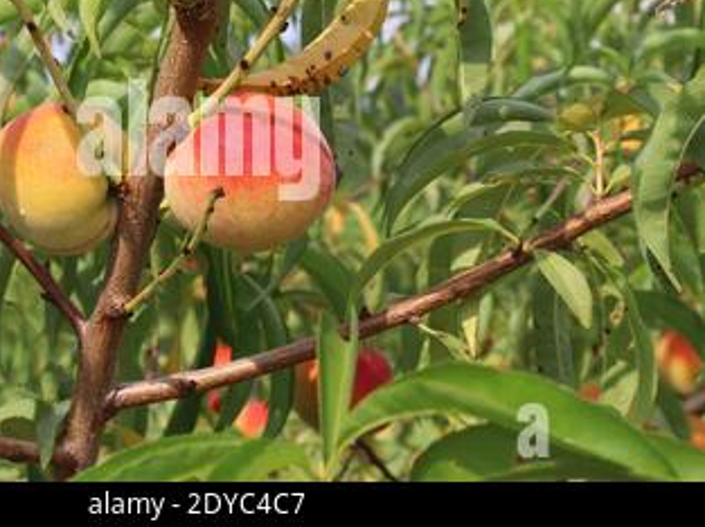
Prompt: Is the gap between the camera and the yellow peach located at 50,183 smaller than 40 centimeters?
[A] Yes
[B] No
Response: B

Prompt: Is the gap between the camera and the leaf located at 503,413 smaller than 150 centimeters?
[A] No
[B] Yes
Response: B

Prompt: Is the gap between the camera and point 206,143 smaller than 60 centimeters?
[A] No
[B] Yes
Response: A

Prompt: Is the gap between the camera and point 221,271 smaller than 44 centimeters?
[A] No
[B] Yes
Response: A

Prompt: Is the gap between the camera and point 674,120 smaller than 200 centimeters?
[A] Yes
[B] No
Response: A

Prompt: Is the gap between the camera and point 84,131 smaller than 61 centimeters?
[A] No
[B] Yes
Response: A

